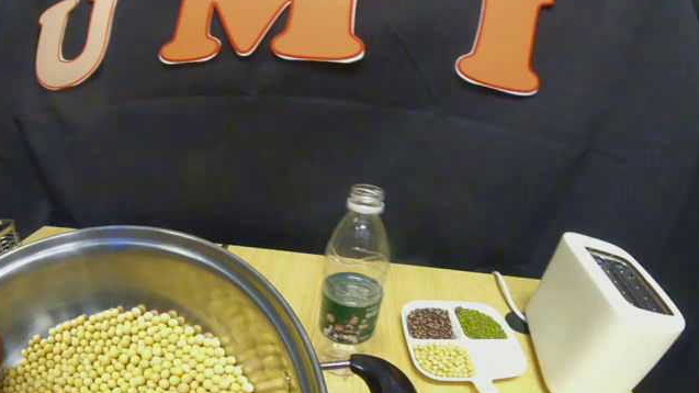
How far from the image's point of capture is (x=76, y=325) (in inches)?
6.76

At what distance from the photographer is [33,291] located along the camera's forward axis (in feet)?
0.534

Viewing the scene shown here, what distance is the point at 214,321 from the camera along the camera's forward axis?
0.181 metres

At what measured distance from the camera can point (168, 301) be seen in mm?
193

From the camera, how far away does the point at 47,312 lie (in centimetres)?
16.6

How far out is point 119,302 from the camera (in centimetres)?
19.1

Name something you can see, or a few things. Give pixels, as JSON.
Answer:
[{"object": "white toaster", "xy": [600, 318]}, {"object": "clear bottle", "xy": [356, 280]}]
